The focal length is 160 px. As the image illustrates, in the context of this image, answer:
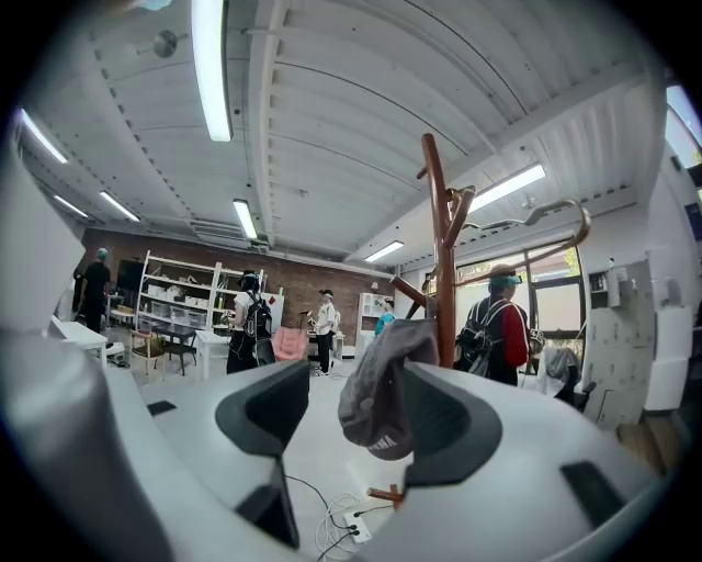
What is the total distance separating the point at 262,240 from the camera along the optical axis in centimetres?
365.0

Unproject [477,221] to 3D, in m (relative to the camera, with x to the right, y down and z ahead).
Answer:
(2.106, -1.011, 2.330)

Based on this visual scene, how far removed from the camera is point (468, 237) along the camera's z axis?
2888mm

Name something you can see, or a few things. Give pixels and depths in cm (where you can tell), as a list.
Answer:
- cloth [377, 395]
- pole [440, 237]: 26.6 cm

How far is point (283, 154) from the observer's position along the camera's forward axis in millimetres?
1547

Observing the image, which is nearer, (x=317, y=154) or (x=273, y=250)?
(x=317, y=154)

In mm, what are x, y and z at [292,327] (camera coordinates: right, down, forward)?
(-1580, 1216, 4075)

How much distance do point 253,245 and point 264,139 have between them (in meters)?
2.88

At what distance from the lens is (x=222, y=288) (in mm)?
3416

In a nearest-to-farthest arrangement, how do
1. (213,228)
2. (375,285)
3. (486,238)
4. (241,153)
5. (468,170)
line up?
1. (468,170)
2. (241,153)
3. (486,238)
4. (213,228)
5. (375,285)

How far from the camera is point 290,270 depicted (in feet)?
13.92

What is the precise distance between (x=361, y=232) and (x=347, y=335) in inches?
111.64

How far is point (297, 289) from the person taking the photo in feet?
13.97

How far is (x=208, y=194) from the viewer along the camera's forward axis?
84.05 inches

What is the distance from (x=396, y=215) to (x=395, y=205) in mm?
152

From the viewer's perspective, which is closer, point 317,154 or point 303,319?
point 317,154

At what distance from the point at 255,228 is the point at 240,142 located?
5.059 ft

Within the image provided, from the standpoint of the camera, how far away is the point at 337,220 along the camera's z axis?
292.3 centimetres
